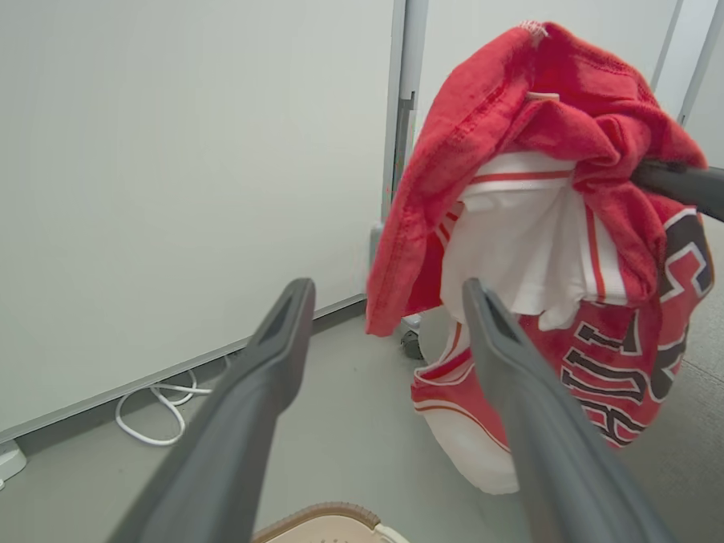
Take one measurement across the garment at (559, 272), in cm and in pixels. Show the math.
True size: about 14.4 cm
Opposite edges: (392, 206), (687, 324)
Apparent size = sqrt((687 - 392)^2 + (324 - 206)^2) = 318 px
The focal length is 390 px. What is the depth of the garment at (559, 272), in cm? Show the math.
Distance = focal length * true size / apparent size = 390 * 14.4 / 318 = 17.7 cm
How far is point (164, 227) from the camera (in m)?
0.561
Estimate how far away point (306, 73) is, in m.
0.602
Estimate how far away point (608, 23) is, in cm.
105.2
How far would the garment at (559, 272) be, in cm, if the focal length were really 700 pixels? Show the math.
Distance = focal length * true size / apparent size = 700 * 14.4 / 318 = 31.7 cm
